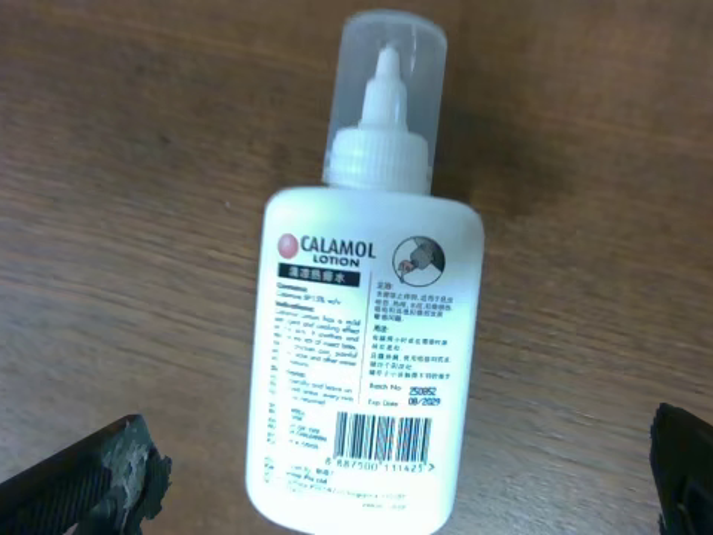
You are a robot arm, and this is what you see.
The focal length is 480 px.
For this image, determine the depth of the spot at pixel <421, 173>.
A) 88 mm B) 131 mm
B)

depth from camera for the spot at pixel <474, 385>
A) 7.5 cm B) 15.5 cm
B)

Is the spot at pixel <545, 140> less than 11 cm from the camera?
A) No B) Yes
A)

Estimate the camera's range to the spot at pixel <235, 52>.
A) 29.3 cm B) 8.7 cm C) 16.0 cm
C)

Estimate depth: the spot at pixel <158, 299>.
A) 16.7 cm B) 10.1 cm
A)

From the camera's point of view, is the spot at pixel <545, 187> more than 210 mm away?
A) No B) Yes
A)

